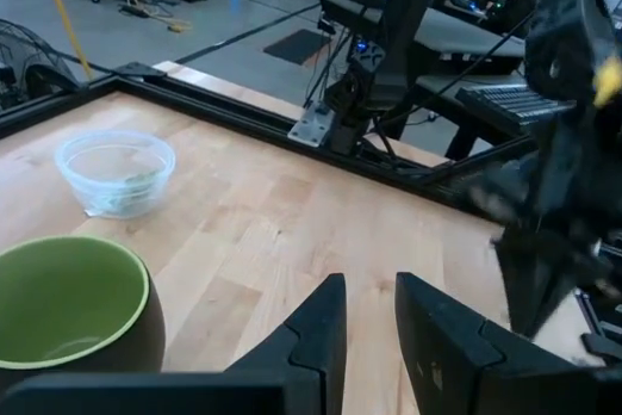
- the dark green mug at (55, 310) lateral offset from jaws: 176 millimeters left
- Vertical fingertip aim correction toward the dark green mug at (55, 310) (wrist cam): down
- remaining stroke from fingertips to the dark green mug at (55, 310): 99 millimeters
